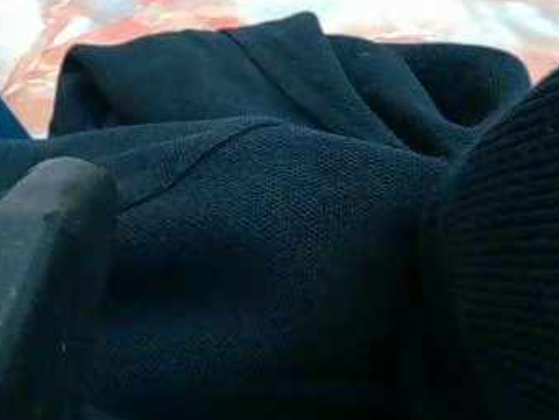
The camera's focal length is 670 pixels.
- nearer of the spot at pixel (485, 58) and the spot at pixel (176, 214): the spot at pixel (176, 214)
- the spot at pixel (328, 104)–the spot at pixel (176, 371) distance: 0.067 m
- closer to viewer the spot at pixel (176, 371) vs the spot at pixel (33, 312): the spot at pixel (33, 312)
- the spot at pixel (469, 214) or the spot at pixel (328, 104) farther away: the spot at pixel (328, 104)
